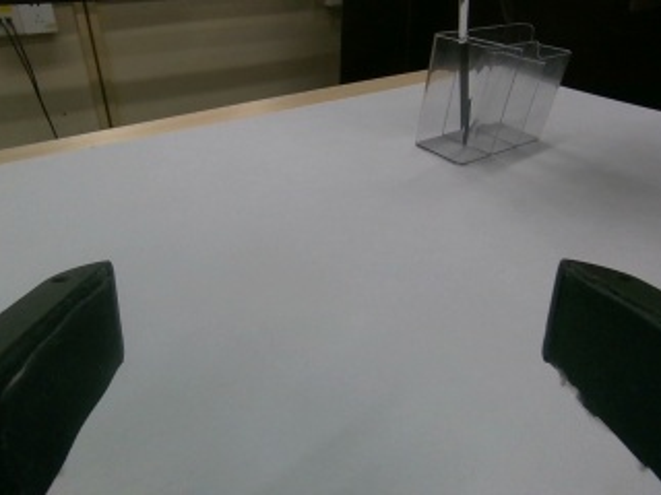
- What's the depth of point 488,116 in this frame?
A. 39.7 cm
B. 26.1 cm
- A. 39.7 cm
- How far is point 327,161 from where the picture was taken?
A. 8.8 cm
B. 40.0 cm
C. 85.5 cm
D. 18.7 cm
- B. 40.0 cm
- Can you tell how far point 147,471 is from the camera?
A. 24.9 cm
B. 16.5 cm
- B. 16.5 cm
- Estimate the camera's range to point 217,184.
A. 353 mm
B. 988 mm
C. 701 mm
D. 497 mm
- A. 353 mm
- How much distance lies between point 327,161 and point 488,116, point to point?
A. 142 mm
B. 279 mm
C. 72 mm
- A. 142 mm
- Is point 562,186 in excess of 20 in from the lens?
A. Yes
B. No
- B. No
